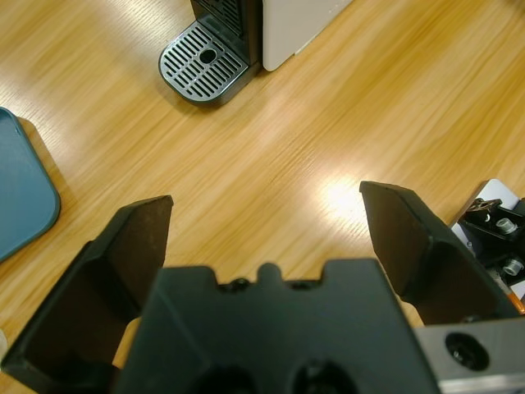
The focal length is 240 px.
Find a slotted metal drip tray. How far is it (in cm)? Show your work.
Pixel: (199, 67)
Edge pixels: (174, 40), (224, 90)
Apparent size = sqrt((224 - 174)^2 + (90 - 40)^2) = 71 px
Real size ≈ 8.2 cm
Depth = focal length * real size / apparent size = 240 * 8.2 / 71 = 27.7 cm
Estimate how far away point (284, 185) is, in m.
0.280
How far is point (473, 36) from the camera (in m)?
0.308
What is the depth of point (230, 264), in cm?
26.8
